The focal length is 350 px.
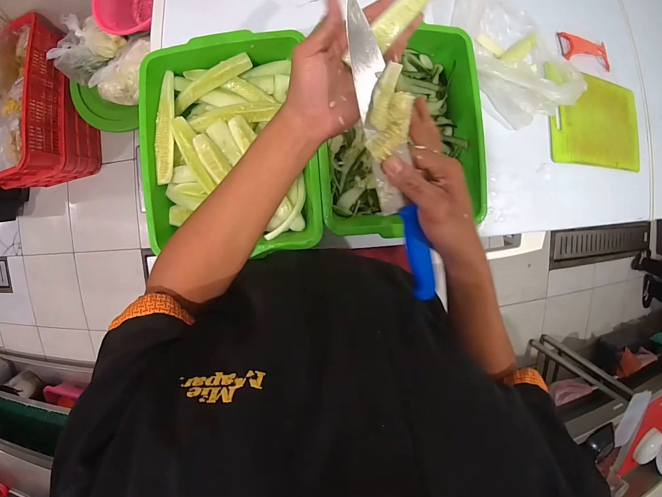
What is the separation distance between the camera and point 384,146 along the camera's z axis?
0.29 metres

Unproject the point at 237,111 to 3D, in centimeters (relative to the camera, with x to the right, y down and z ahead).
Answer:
(-12.5, -18.2, 43.5)

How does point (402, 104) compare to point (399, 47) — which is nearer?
point (402, 104)

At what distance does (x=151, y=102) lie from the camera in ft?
1.38

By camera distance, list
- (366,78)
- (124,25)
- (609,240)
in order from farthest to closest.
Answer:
1. (609,240)
2. (124,25)
3. (366,78)

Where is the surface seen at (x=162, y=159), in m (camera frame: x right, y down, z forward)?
(-0.229, -0.119, 0.431)

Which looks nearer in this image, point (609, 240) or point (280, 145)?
point (280, 145)

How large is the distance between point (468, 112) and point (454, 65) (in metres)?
0.09

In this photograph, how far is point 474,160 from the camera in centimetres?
47.4

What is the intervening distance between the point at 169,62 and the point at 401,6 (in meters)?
0.33

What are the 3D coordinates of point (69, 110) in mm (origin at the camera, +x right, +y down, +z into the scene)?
(-1033, -536, 1031)

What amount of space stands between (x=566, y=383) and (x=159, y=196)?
156.7 centimetres

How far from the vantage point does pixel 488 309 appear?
13.99 inches

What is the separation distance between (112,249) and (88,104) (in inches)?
29.97

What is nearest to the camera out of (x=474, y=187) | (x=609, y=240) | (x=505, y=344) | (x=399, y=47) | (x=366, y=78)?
(x=366, y=78)

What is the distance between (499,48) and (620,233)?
2.02 metres

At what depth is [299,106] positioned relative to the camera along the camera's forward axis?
0.30m

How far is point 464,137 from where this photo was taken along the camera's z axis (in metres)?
0.49

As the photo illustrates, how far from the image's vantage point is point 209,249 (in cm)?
32.6

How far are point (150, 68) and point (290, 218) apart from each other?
295mm

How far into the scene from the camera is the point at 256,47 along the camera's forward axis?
1.387ft

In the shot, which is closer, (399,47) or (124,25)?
(399,47)

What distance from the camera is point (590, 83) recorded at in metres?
0.57
